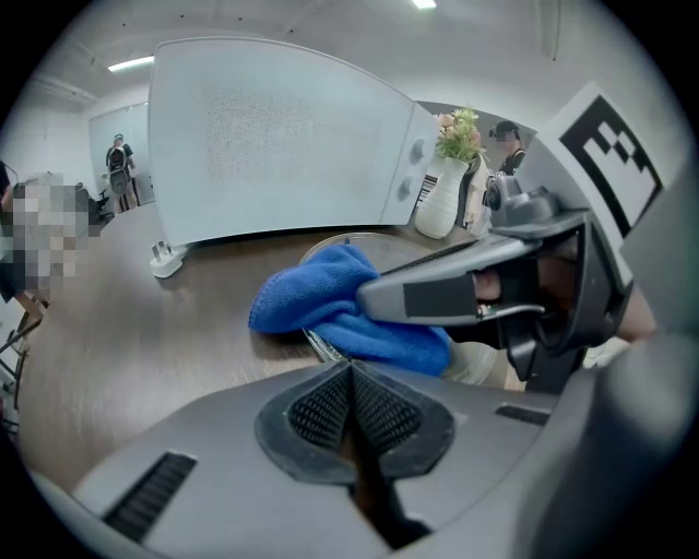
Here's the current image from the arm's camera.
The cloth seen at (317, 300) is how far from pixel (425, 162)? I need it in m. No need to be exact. 0.36 m
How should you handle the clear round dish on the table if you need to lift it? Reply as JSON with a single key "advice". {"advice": "Grip it gently but securely by the rim, keep it level, and set it down softly, since it may be breakable and slippery."}
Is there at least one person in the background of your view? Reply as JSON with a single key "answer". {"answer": "yes"}
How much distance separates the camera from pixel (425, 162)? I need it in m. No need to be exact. 0.28 m
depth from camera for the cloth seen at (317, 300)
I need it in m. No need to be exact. 0.11 m
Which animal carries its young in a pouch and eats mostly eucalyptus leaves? The koala
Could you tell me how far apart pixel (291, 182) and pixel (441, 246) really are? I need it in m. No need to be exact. 0.37 m
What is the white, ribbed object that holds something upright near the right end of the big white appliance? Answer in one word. Vase
